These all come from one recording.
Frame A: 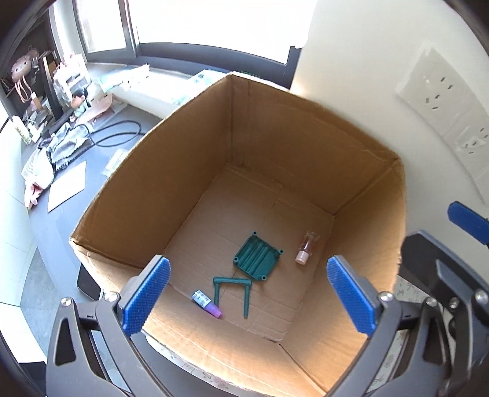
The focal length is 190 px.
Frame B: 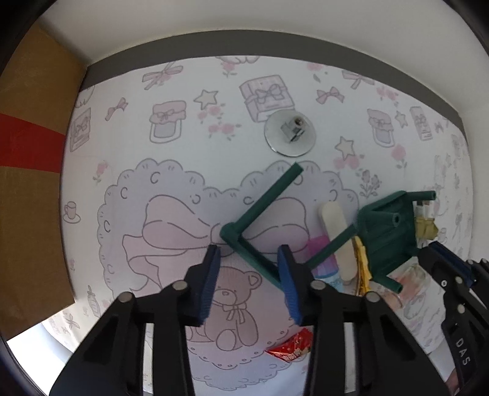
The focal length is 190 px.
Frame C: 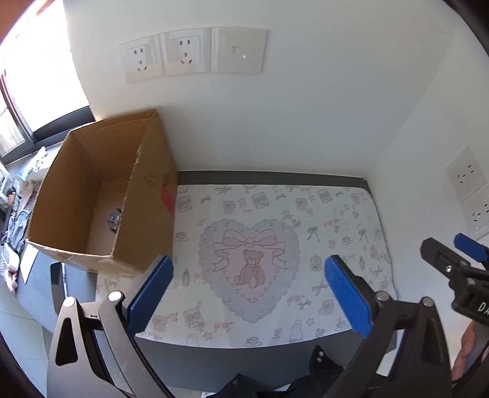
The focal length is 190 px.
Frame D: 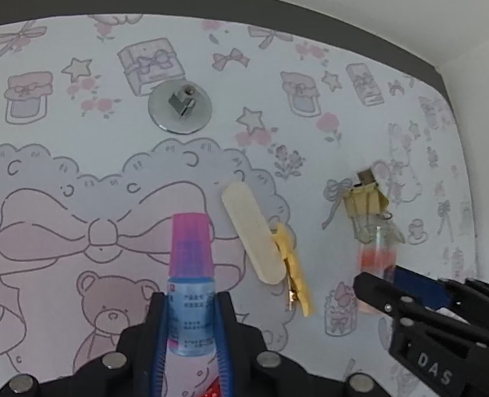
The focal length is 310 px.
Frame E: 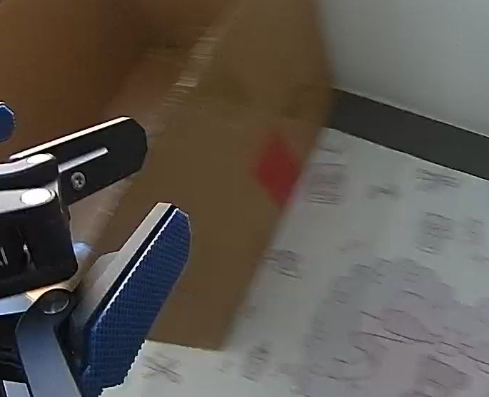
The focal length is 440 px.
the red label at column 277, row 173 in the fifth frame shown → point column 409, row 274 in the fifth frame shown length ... 14 cm
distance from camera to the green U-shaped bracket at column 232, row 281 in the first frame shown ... 30 cm
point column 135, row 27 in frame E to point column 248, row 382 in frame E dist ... 42 cm
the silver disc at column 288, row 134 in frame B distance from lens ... 13 cm
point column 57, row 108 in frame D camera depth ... 16 cm
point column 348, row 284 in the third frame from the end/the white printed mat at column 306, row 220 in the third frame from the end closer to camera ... point column 348, row 284 in the third frame from the end
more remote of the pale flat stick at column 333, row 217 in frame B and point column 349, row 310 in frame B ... the pale flat stick at column 333, row 217 in frame B
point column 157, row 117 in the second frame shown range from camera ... 13 cm
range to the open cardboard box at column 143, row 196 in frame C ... 27 cm
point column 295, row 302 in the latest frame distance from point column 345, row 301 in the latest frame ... 4 cm
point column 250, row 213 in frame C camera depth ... 46 cm
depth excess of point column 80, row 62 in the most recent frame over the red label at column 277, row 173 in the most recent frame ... 9 cm
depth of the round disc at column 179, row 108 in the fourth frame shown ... 19 cm
